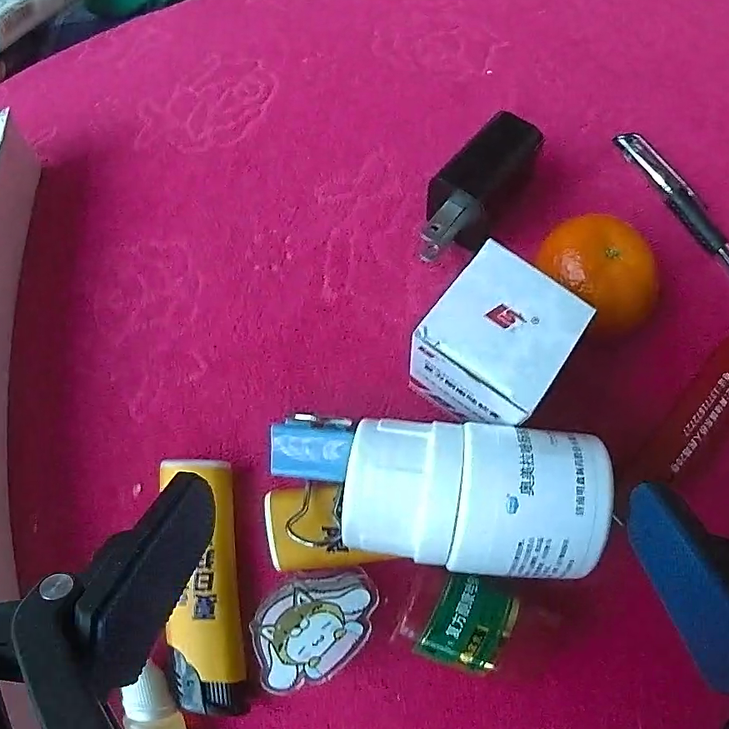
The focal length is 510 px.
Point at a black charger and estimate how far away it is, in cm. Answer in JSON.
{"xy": [485, 179], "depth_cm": 15.3}
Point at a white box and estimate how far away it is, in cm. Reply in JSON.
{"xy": [501, 333], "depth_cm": 11.3}
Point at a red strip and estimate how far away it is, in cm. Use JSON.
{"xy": [706, 412], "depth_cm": 14.7}
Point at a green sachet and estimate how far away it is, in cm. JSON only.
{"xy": [464, 621], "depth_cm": 11.0}
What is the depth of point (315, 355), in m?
0.16
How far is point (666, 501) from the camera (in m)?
0.09
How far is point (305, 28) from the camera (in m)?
0.21
